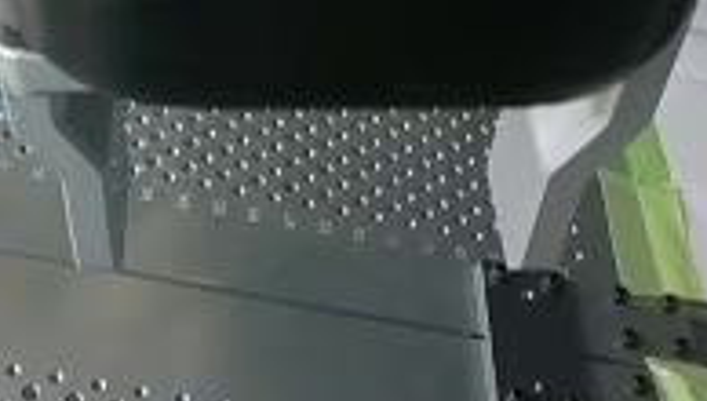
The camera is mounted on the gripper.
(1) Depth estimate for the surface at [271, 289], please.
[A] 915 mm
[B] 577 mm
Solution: [B] 577 mm
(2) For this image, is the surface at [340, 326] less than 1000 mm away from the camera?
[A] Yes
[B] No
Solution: [A] Yes
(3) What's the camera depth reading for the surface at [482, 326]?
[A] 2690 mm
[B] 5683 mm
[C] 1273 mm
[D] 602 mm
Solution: [D] 602 mm
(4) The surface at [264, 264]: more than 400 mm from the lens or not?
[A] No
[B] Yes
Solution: [B] Yes
